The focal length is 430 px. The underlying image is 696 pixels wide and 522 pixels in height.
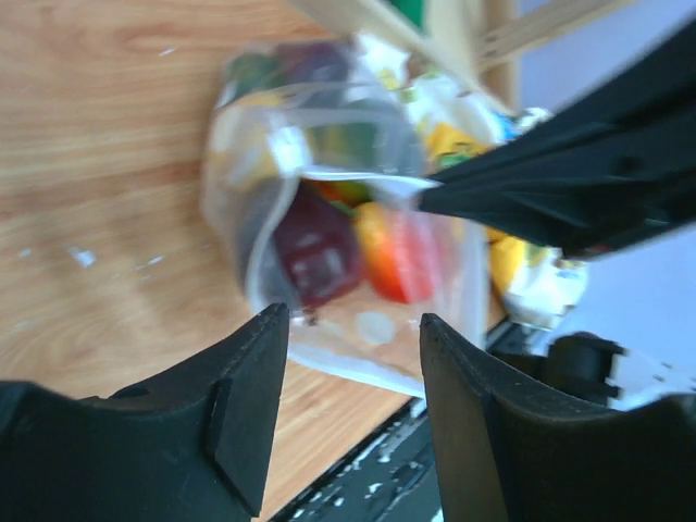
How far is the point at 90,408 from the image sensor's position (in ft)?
0.139

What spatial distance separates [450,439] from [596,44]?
2.360 ft

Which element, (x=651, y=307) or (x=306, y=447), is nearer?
(x=306, y=447)

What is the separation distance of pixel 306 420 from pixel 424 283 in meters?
0.169

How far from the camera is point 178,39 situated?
0.311 metres

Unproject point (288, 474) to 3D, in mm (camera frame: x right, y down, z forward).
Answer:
(-53, 168, 338)

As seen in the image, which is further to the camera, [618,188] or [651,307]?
[651,307]

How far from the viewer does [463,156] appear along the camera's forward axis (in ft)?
1.616

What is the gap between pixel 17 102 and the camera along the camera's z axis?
242 millimetres

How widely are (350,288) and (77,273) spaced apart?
0.165 meters

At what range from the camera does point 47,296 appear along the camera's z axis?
24.2 cm

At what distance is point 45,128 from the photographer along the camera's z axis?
0.249 meters

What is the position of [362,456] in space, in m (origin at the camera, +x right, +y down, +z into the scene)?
(0.007, 0.177, 0.392)

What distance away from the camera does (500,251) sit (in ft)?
1.665

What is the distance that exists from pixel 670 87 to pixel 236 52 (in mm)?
304

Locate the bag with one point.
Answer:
(359, 348)

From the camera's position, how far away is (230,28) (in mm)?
340

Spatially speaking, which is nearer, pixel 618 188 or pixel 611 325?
pixel 618 188
